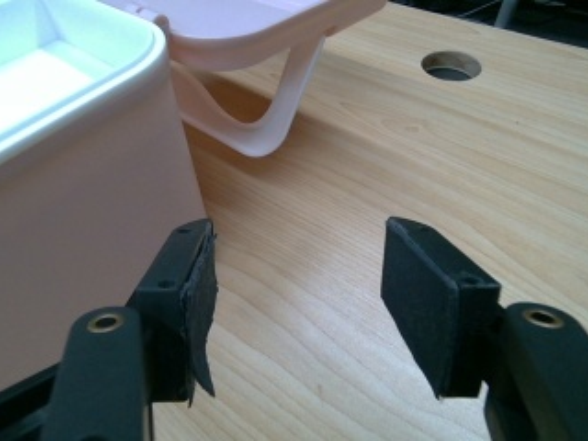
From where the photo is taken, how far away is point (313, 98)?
13.28 inches

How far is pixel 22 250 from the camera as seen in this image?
0.127 m

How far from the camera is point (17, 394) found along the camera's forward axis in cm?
6.0

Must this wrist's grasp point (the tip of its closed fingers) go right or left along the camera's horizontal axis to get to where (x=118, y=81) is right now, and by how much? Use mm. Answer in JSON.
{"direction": "left", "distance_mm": 57}

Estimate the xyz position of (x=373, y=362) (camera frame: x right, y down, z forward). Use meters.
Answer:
(0.039, 0.071, 0.201)

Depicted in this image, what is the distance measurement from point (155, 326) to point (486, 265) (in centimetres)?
21.3

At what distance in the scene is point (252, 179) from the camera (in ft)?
0.921

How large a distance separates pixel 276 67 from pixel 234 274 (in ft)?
0.722

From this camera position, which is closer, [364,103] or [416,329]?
[416,329]

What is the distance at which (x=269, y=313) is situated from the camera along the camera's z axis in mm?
217

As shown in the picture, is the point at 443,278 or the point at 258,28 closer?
the point at 443,278

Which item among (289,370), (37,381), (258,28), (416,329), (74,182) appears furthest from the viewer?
(289,370)

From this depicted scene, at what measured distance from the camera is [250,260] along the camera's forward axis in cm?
23.9

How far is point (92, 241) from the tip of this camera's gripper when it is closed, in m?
0.087

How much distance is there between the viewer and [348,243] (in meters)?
0.246

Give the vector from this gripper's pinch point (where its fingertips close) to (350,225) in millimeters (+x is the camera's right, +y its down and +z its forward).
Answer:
(34, -4, 142)

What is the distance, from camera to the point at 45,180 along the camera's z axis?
0.120 m

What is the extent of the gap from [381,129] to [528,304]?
25.2 centimetres

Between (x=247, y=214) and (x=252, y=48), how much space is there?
11.1cm

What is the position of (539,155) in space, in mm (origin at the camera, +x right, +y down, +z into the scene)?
(171, -46, 290)

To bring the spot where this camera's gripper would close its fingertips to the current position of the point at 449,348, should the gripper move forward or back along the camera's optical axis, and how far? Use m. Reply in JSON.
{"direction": "back", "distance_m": 0.037}

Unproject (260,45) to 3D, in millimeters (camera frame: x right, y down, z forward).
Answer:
(-16, -79, 179)

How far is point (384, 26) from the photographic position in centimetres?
40.6

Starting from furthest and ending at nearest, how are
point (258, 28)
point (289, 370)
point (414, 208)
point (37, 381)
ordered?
point (414, 208)
point (289, 370)
point (258, 28)
point (37, 381)

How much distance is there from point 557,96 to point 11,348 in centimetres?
39.3

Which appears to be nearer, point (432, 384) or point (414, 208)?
point (432, 384)

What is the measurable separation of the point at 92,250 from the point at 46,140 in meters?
0.054
